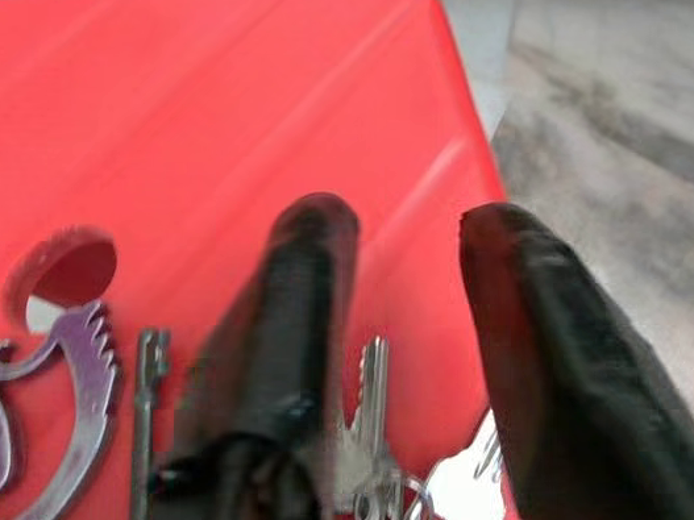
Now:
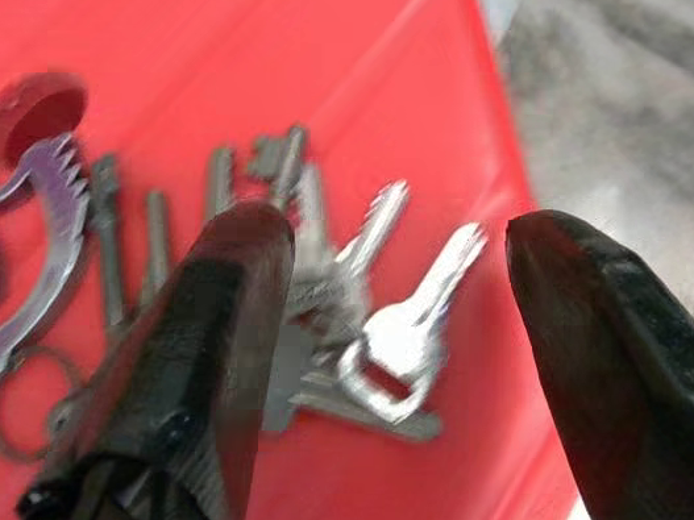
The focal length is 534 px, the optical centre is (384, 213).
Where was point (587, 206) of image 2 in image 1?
hidden
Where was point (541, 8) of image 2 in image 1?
[528, 110]
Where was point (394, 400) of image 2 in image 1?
out of view
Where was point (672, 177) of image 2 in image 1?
[663, 273]
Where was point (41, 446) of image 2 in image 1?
out of view
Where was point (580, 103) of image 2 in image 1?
[569, 200]
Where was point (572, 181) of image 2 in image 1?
hidden
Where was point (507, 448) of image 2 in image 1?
out of view
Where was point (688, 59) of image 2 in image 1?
[668, 159]
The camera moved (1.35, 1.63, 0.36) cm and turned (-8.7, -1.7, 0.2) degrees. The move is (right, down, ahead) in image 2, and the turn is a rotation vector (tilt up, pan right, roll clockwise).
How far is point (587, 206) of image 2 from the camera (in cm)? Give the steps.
Same point in image 1: hidden, so can't triangulate
Depth by eye ≈ 58.7 cm
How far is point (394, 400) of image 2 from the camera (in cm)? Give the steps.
Same point in image 1: out of view, so can't triangulate
Depth by eye ≈ 10.2 cm
